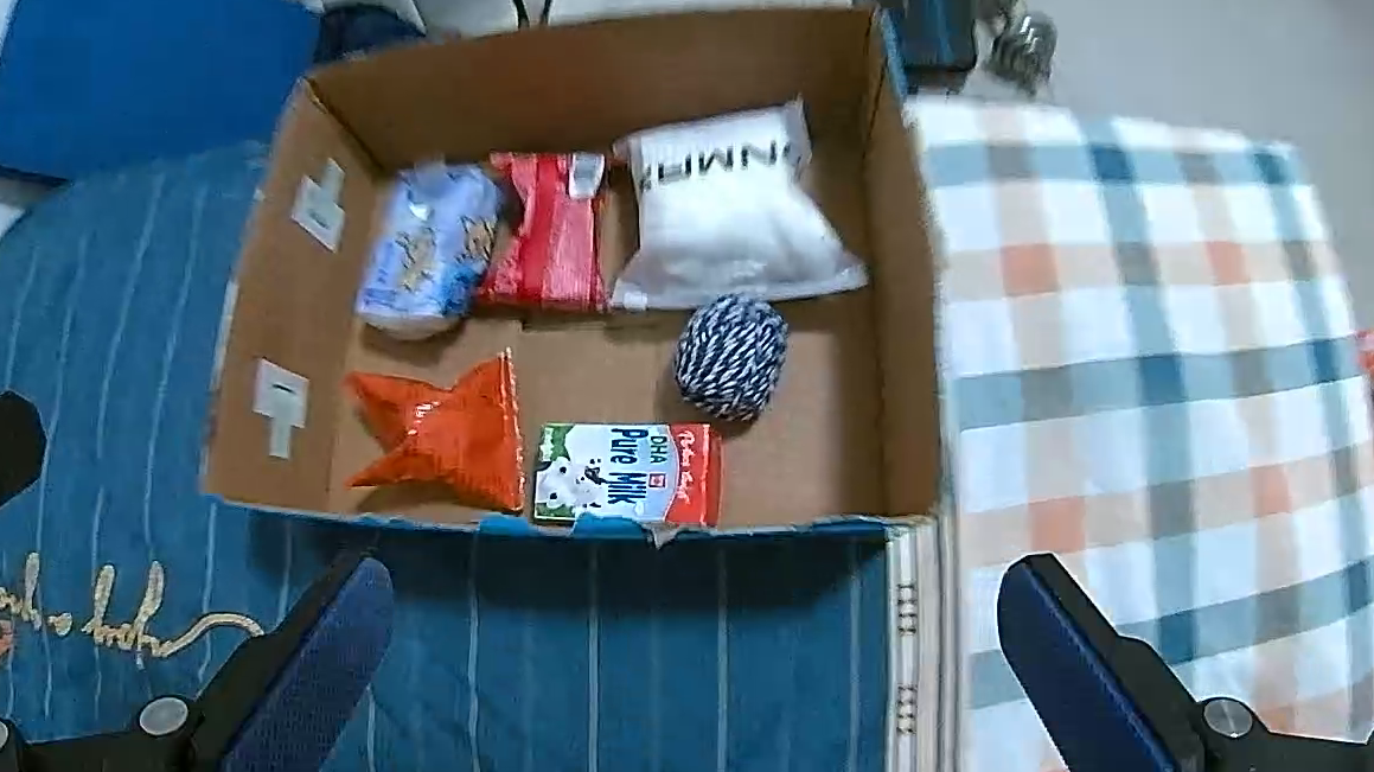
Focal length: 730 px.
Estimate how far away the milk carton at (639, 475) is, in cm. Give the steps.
Real size ≈ 10.4 cm
Endpoints: (534, 475), (720, 475)
Size in pixels = 720 − 534 = 186 px
Distance from the camera = focal length × real size / size in pixels = 730 × 10.4 / 186 = 40.8 cm
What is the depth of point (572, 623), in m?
0.39
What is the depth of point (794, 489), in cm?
40.2
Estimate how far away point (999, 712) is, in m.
0.36
